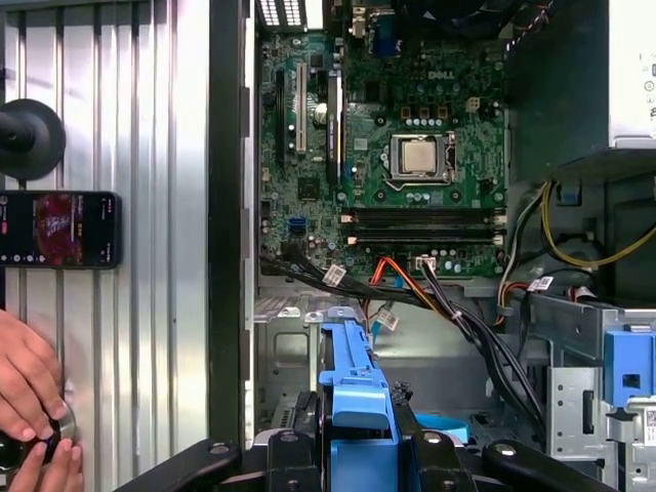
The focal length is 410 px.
**Question:** how far away is the worktop at (155,205) from the camera in this shot
[1] 421 millimetres
[2] 814 millimetres
**Answer:** 1

**Question:** Which is more close to camera, the motherboard at (309,154) or the surface at (212,104)?
[1] the surface at (212,104)
[2] the motherboard at (309,154)
**Answer:** 1

**Question:** If you measured straight from the surface at (70,234) to the worktop at (155,205) with a ruler, what would you get?
[1] 269 millimetres
[2] 89 millimetres
[3] 51 millimetres
[4] 155 millimetres
**Answer:** 2

**Question:** How far off is the surface at (495,49) from whoever took this picture?
[1] 244 millimetres
[2] 402 millimetres
**Answer:** 2

